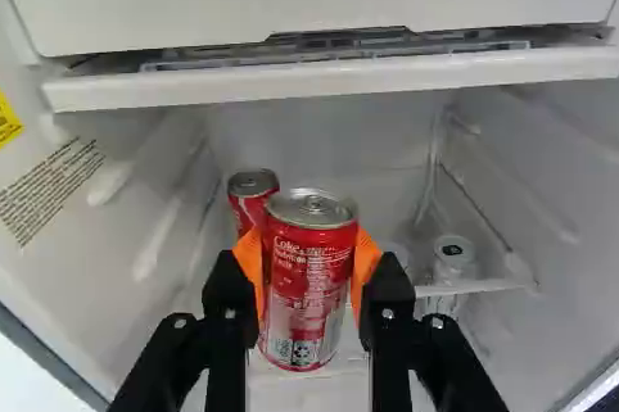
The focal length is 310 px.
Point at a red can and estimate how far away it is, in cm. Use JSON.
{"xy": [308, 241], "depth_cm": 15.8}
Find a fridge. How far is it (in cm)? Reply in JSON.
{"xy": [466, 49], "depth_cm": 18.0}
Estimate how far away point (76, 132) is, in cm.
20.4
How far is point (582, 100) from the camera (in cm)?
25.8
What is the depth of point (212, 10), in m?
0.156
